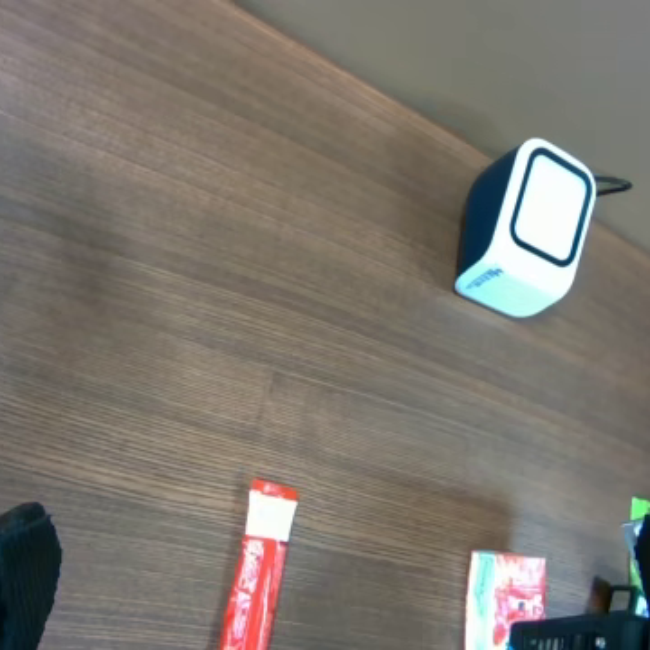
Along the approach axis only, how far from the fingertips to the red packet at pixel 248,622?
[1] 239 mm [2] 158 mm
[2] 158 mm
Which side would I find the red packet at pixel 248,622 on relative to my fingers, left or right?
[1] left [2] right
[1] left
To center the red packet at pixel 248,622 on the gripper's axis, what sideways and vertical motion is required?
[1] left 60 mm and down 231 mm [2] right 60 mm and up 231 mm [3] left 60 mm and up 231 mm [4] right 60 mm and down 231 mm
[1] left 60 mm and down 231 mm
